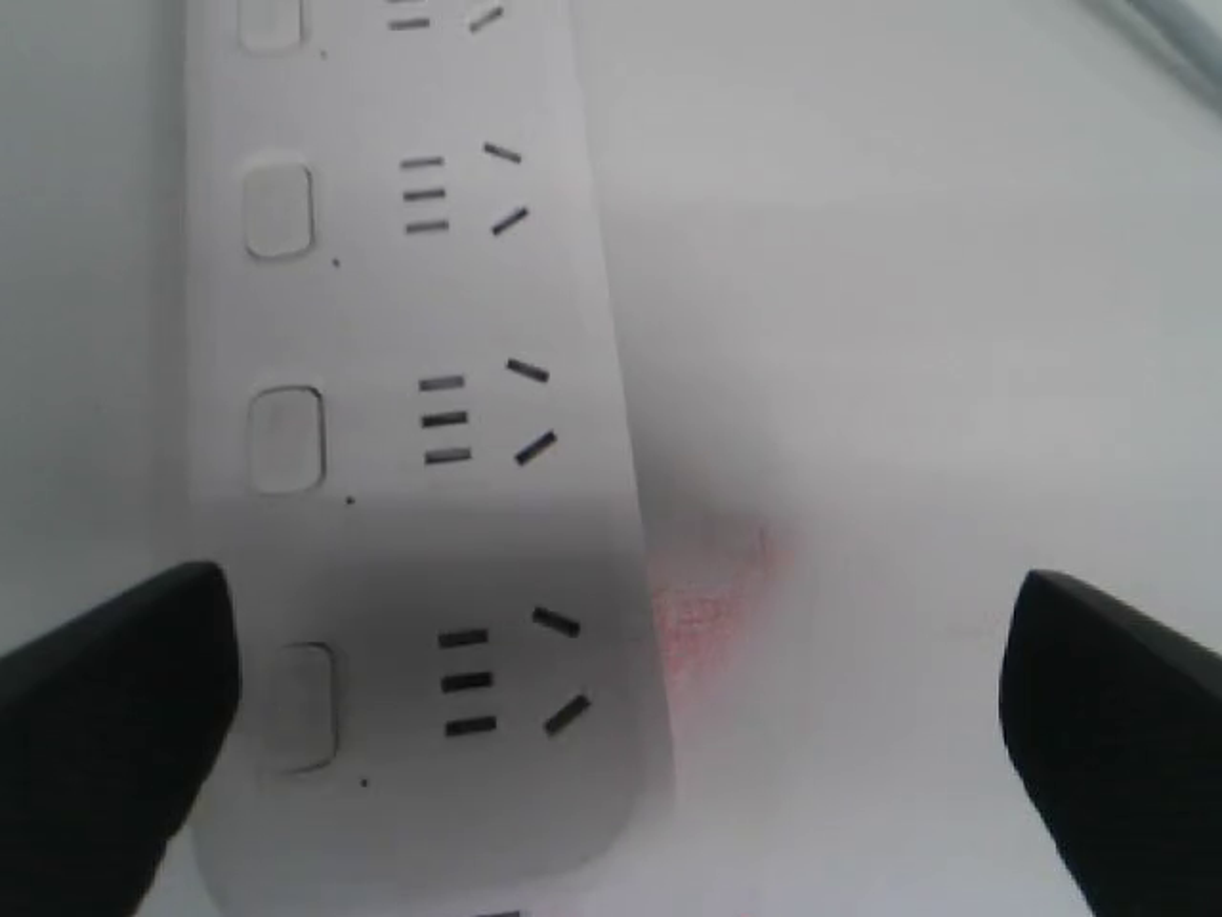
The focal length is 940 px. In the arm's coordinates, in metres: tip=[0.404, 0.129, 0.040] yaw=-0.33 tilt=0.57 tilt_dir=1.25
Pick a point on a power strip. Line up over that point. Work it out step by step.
Power strip: pixel (499, 575)
Where the gripper would land: (615, 675)
Error right in the picture ≈ -0.019 m
Error up in the picture ≈ 0.015 m
Picture right, in the arm's axes = (cos(yaw), sin(yaw)) = (cos(-0.33), sin(-0.33)) = (0.946, -0.324)
Picture up, in the arm's axes = (-sin(yaw), cos(yaw)) = (0.324, 0.946)
Move = error right × picture right + error up × picture up = -0.019 × (0.946, -0.324) + 0.015 × (0.324, 0.946) = (-0.013, 0.020) m
Goal = tip + move = (0.404, 0.129) + (-0.013, 0.020) = (0.391, 0.149) m
Distance to move = √((-0.013)² + 0.020²) = 0.024 m
Lined up to begin with (within 0.02 m)? 0.024 ≥ 0.02, so no
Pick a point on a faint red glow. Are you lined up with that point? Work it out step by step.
Faint red glow: pixel (707, 602)
Where the gripper would land: (615, 675)
Error right in the picture ≈ 0.019 m
Error up in the picture ≈ 0.013 m
Picture right, in the arm's axes = (cos(yaw), sin(yaw)) = (cos(-0.33), sin(-0.33)) = (0.946, -0.324)
Picture up, in the arm's axes = (-sin(yaw), cos(yaw)) = (0.324, 0.946)
Move = error right × picture right + error up × picture up = 0.019 × (0.946, -0.324) + 0.013 × (0.324, 0.946) = (0.022, 0.006) m
Goal = tip + move = (0.404, 0.129) + (0.022, 0.006) = (0.426, 0.135) m
Distance to move = √(0.022² + 0.006²) = 0.023 m
Lined up (within 0.02 m)? 0.023 ≥ 0.02, so no
